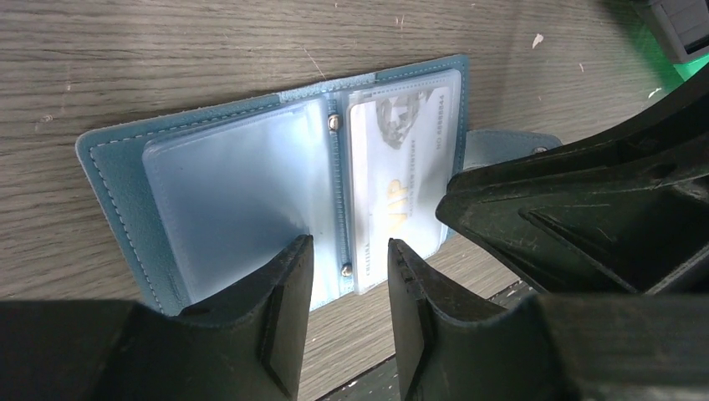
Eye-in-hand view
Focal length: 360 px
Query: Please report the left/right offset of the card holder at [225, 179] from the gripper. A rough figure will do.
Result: Left: 4 centimeters.
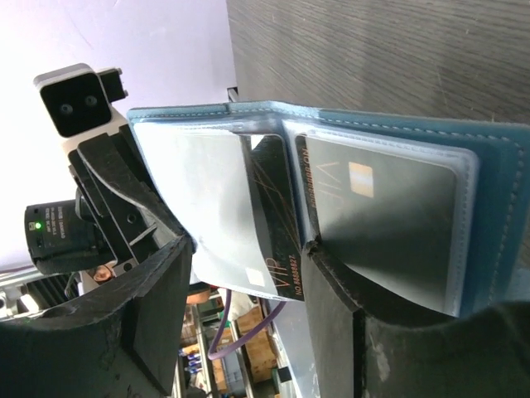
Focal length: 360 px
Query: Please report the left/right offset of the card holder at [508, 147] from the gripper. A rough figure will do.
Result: Right: 6 centimeters.
